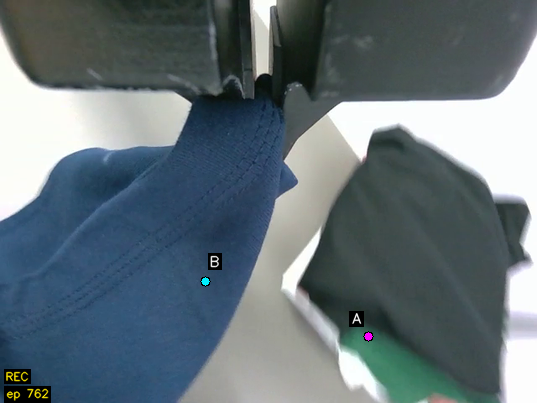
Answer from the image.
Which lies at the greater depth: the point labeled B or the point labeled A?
point labeled A
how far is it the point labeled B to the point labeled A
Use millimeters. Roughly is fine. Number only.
250
